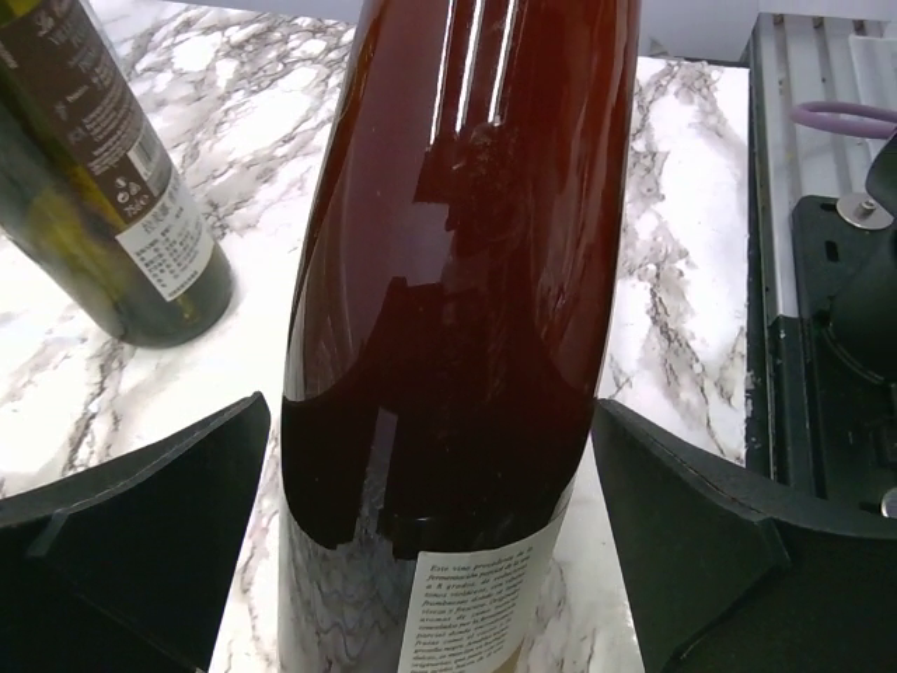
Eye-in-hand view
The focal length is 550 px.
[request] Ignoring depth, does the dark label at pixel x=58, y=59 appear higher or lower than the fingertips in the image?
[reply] The dark label at pixel x=58, y=59 is higher in the image.
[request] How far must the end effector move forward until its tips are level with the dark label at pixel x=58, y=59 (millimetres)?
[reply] About 105 mm, forward only.
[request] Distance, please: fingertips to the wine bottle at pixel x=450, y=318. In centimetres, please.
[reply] The wine bottle at pixel x=450, y=318 is 5.9 cm away.
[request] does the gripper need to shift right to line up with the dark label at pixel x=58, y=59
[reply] No
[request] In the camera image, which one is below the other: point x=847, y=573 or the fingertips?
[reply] Point x=847, y=573 appears below the fingertips in the camera image.
